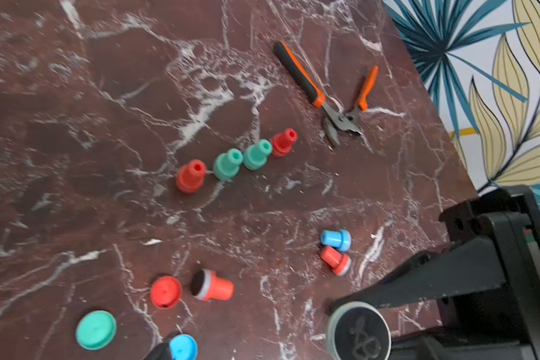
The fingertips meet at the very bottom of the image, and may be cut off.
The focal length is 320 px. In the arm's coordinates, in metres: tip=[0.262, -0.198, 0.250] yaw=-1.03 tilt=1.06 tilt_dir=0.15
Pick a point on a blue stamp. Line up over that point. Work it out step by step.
Blue stamp: pixel (335, 239)
Going straight down, the gripper lands at: (141, 349)
Gap right in the image ~ 0.203 m
Gap up in the image ~ 0.115 m
Image right, in the arm's axes = (cos(yaw), sin(yaw)) = (cos(-1.03), sin(-1.03)) = (0.515, -0.857)
Image up, in the arm's axes = (-sin(yaw), cos(yaw)) = (0.857, 0.515)
Move = gap right * image right + gap up * image up = 0.203 * (0.515, -0.857) + 0.115 * (0.857, 0.515) = (0.203, -0.115) m
New position = tip + move = (0.262, -0.198) + (0.203, -0.115) = (0.465, -0.313) m
Distance to move = sqrt(0.203**2 + (-0.115)**2) = 0.233 m
Lined up before the move (within 0.02 m)? 0.233 >= 0.02, so no
